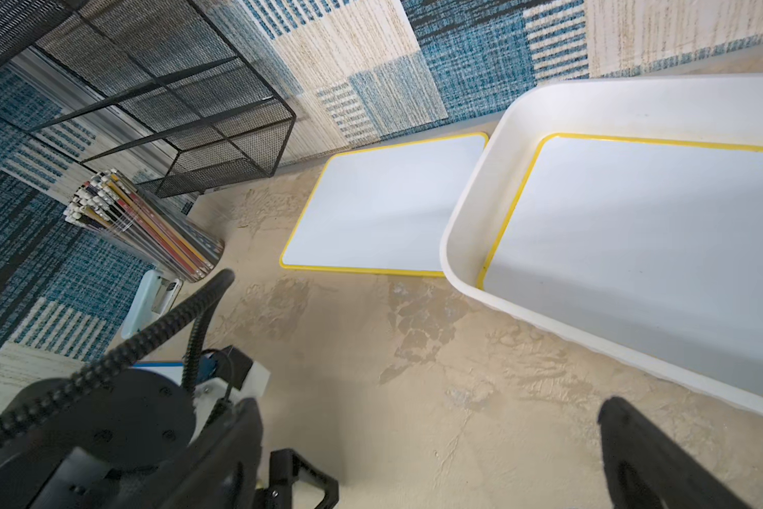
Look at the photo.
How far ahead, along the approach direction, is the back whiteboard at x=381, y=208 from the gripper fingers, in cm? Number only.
39.5
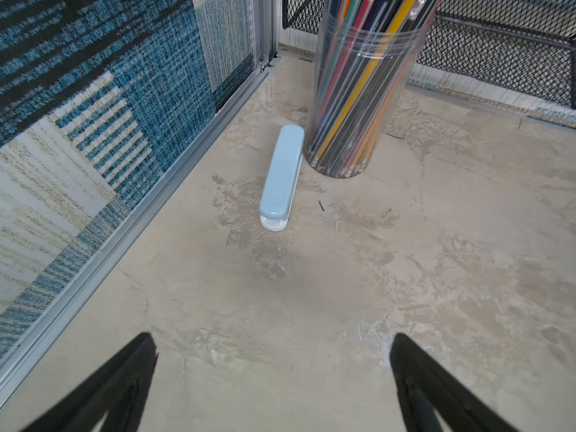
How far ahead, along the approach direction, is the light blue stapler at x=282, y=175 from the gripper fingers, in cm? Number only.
18.0
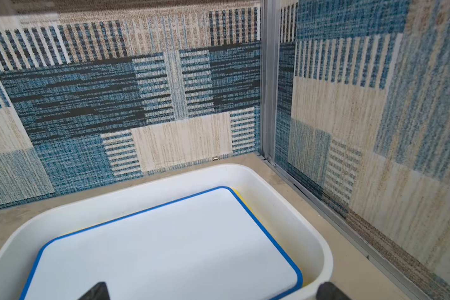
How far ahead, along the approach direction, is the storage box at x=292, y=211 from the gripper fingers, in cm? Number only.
16.2
